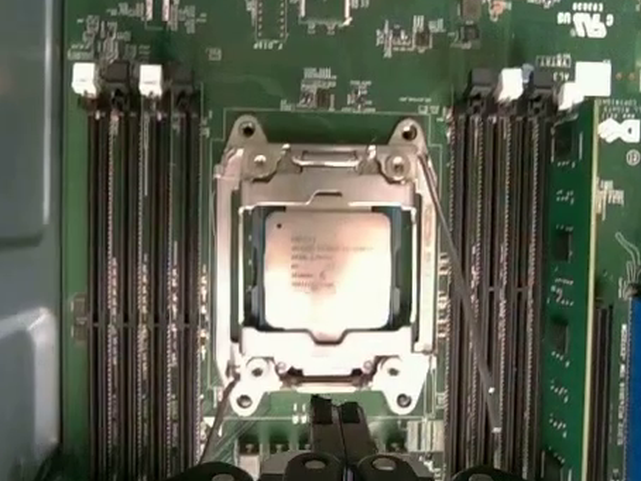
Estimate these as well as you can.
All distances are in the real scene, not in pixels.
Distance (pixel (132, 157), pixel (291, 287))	0.070m
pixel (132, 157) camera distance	0.188m
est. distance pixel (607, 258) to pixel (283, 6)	0.148m
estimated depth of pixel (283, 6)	0.193m
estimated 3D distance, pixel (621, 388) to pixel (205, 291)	0.157m
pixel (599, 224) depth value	0.205m
